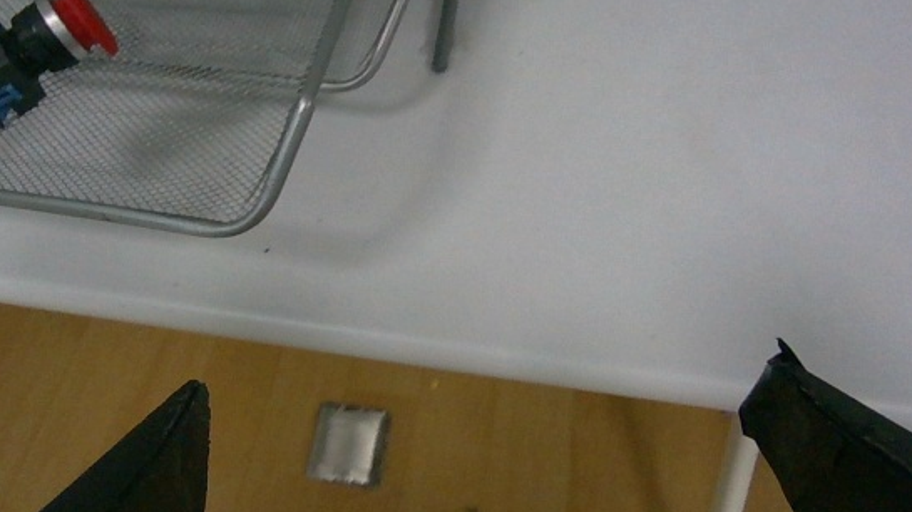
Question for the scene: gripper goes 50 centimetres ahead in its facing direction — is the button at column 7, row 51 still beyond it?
No
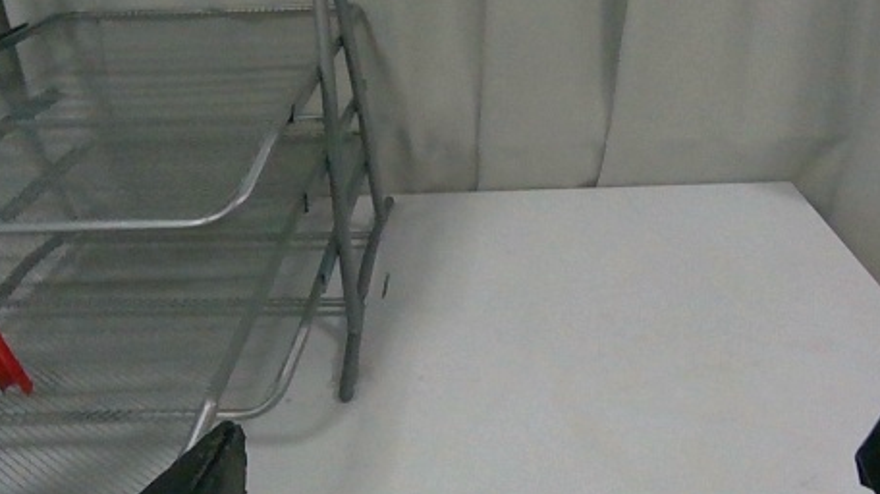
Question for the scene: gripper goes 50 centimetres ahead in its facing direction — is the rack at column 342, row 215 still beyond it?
No
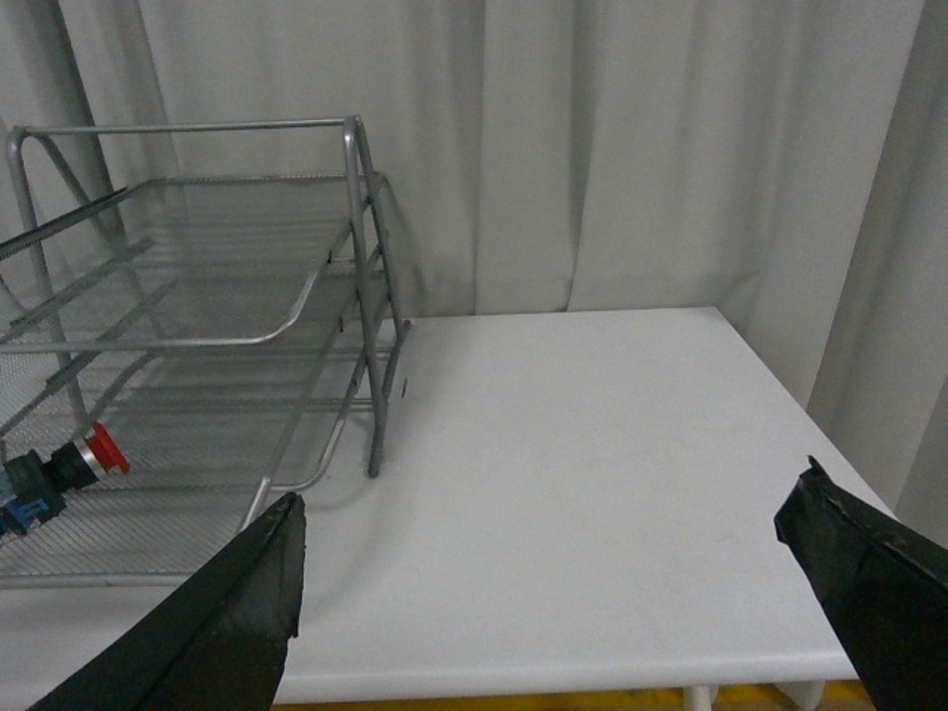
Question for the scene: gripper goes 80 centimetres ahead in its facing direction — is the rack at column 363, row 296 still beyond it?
No
